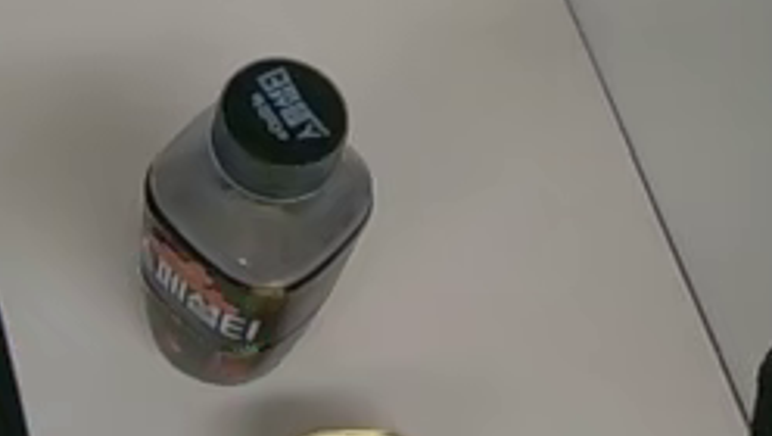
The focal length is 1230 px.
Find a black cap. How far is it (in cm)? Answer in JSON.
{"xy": [278, 123], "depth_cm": 36.5}
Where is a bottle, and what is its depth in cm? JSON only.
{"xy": [256, 194], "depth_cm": 37.2}
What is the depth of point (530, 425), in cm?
53.0
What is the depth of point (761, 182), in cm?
52.3
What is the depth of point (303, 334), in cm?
51.9
